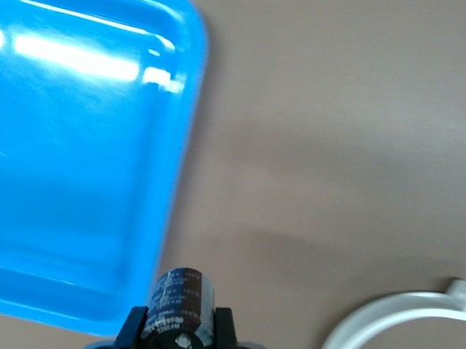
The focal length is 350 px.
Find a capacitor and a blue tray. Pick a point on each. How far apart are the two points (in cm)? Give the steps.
Capacitor: pixel (176, 343), depth ~ 12.8 cm
Blue tray: pixel (54, 97), depth ~ 26.0 cm
Gap in the image plane ~ 16.8 cm
Depth gap = 26.0 - 12.8 = 13.2 cm
Distance = sqrt(gap in the image plane**2 + depth gap**2) = sqrt(16.8**2 + 13.2**2) = 21.4 cm
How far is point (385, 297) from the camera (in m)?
0.302
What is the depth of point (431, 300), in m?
0.289
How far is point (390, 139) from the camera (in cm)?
26.3
